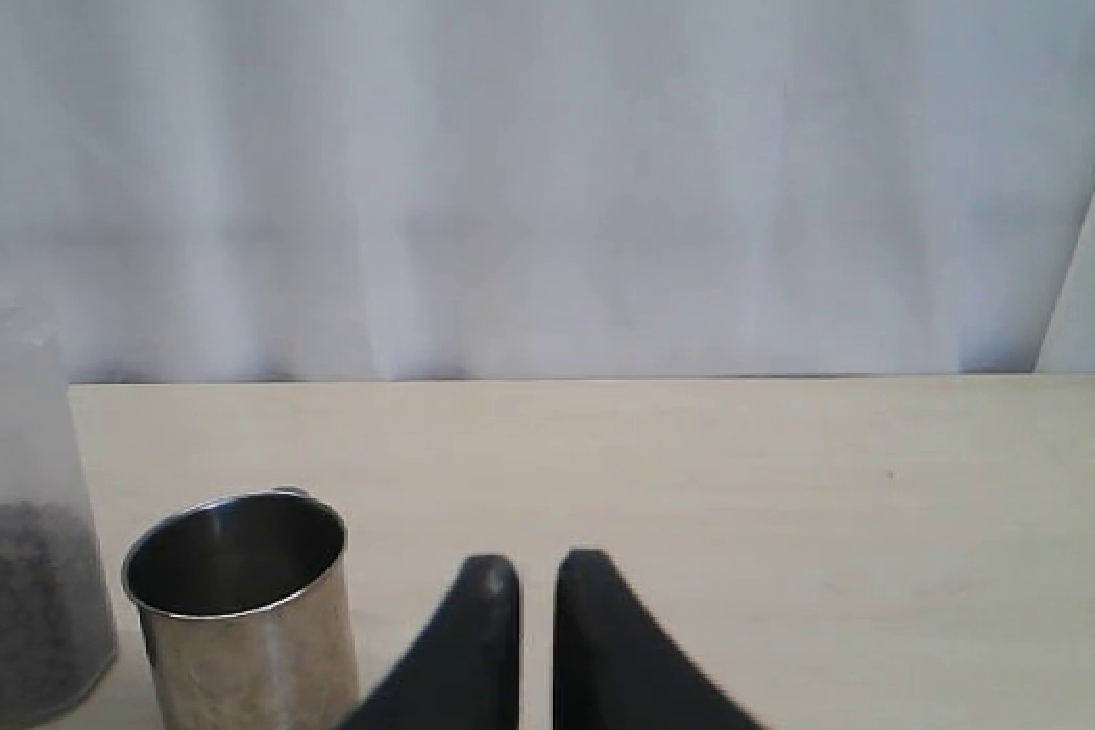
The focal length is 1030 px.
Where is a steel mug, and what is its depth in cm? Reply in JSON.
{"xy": [236, 580], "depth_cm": 44.9}
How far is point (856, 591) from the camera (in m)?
0.507
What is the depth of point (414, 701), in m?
0.082
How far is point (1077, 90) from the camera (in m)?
0.640
